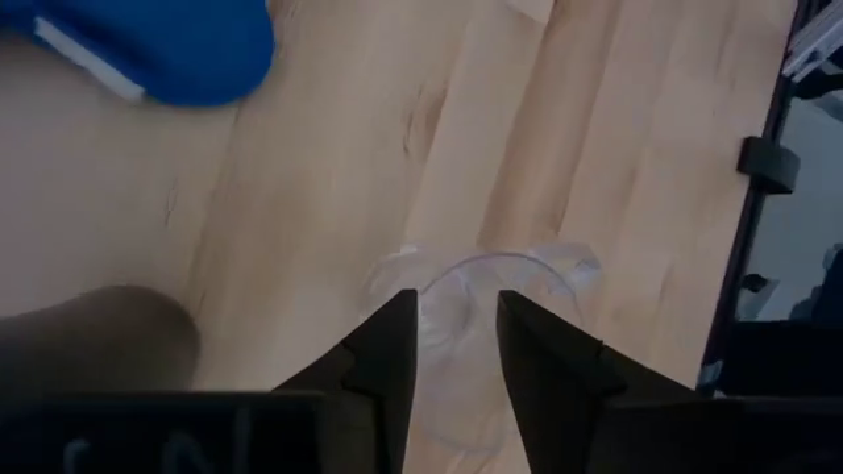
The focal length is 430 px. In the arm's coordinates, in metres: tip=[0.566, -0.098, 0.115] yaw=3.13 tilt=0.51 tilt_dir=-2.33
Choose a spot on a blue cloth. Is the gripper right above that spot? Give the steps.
Blue cloth: at (189, 46)
Spot straight below the gripper: (366, 283)
Offset right in the image: about -0.077 m
Offset up in the image: about 0.100 m
Image right, in the arm's axes = (cos(yaw), sin(yaw)) = (cos(3.13), sin(3.13)) = (-1.000, 0.012)
Image up, in the arm's axes = (-sin(yaw), cos(yaw)) = (-0.012, -1.000)
Move = offset right * image right + offset up * image up = -0.077 * (-1.000, 0.012) + 0.100 * (-0.012, -1.000) = (0.076, -0.101) m
Goal = tip + move = (0.566, -0.098) + (0.076, -0.101) = (0.642, -0.199) m
Distance to move = sqrt(0.076^2 + (-0.101)^2) = 0.126 m
Lined up (within 0.02 m)? 0.126 >= 0.02, so no
